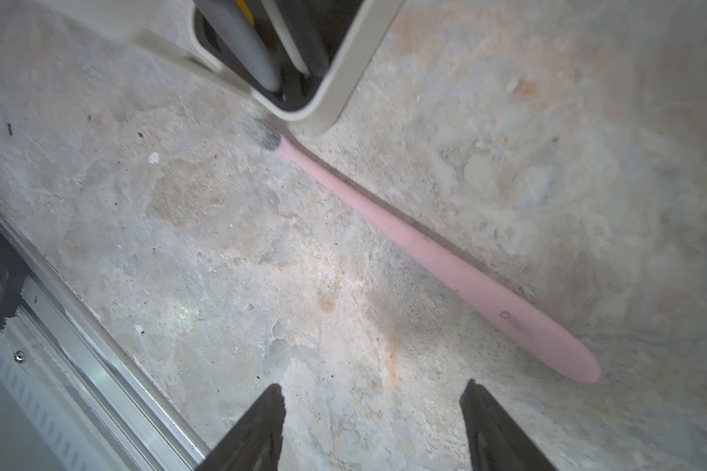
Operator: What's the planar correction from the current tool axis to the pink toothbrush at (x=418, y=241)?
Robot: The gripper should go 2.0 cm to the right and 2.9 cm up.
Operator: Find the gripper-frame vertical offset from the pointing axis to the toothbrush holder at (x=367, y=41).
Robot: Move 10.5 cm up.
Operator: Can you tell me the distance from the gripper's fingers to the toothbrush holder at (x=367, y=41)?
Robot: Distance is 13.2 cm.
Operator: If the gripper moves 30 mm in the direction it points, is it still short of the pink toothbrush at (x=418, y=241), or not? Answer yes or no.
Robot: Yes.
